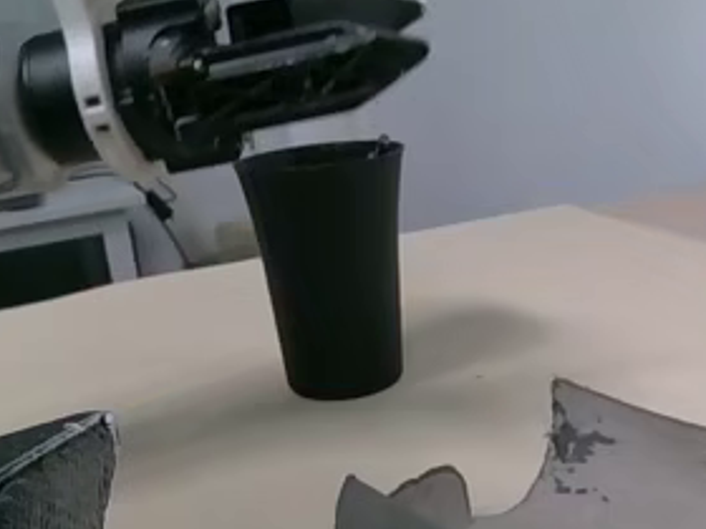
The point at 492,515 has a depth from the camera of 347 mm.
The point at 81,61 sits 343 mm from the camera.
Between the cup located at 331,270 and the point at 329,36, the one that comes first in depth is the point at 329,36.
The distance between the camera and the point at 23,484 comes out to 75 mm.
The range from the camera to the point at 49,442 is 81 mm.
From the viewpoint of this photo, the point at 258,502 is 383 mm away.
